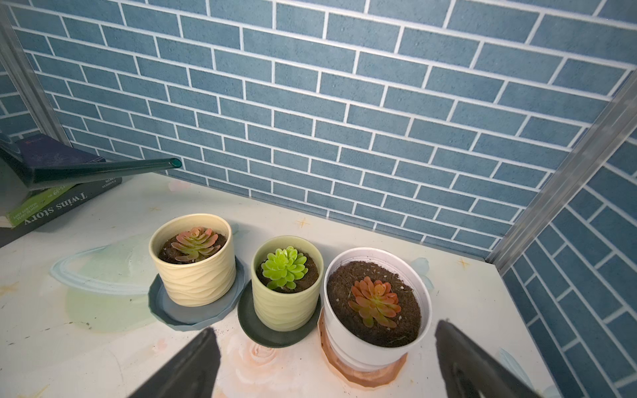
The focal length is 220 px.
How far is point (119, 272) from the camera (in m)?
0.379
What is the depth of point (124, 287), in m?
0.362
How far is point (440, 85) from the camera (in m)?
0.390
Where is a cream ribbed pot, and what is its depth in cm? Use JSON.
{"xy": [197, 282], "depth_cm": 30.8}
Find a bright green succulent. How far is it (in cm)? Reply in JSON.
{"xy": [284, 268], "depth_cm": 31.2}
